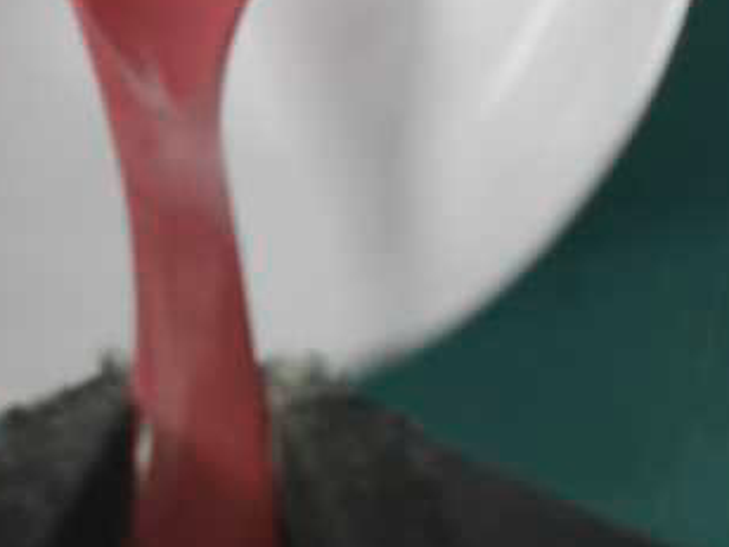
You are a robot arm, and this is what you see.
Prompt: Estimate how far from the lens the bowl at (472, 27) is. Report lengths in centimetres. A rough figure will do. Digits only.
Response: 25

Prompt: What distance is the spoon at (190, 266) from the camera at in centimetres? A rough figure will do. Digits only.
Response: 16

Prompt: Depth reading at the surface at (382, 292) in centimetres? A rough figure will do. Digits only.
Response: 22

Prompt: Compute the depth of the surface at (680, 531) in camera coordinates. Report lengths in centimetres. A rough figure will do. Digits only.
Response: 26

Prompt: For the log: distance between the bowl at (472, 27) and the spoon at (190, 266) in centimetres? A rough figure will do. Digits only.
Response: 11

